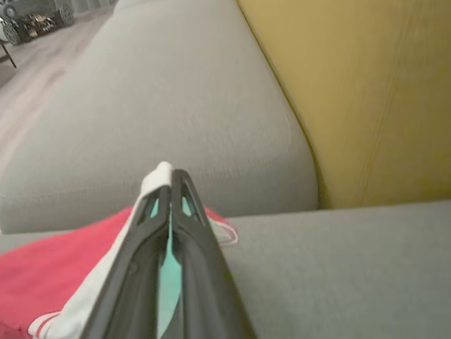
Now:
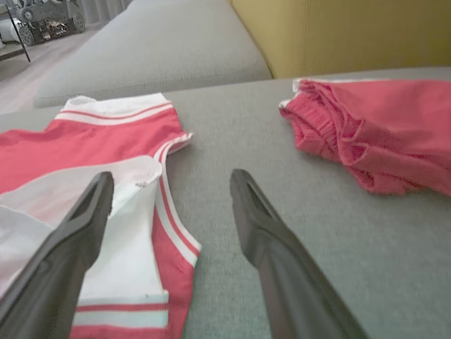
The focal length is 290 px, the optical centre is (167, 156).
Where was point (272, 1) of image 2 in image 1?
[314, 55]
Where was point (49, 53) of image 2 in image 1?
[35, 55]
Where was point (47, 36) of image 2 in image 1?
[33, 34]
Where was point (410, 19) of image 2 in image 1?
out of view
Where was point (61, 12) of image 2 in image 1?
[46, 5]
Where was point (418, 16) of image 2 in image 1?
out of view
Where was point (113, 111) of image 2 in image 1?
out of view
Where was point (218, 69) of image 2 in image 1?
[238, 161]
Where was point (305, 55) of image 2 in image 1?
[375, 158]
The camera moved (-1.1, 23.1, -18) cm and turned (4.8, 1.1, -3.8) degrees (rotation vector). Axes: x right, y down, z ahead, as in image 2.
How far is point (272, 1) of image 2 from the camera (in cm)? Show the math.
Same point in image 1: (314, 55)
Lens distortion: small
Corrected for the turn = (314, 55) rotated by (-4.8, -1.1, 3.8) degrees = (309, 92)
Shift in y = 92 − 1 = 91 px
Pixels from centre = 92 − 156 = -64 px
Depth = (focal length × move down − pixels from centre × move ahead) ÷ shift = (290 × 23.1 − (-64) × (-18)) ÷ 91 = (6699 − 1152) ÷ 91 = 5547 ÷ 91 = 61.0 cm
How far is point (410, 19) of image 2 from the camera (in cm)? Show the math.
Same point in image 1: out of view, so can't triangulate
Depth by eye ≈ 44.9 cm
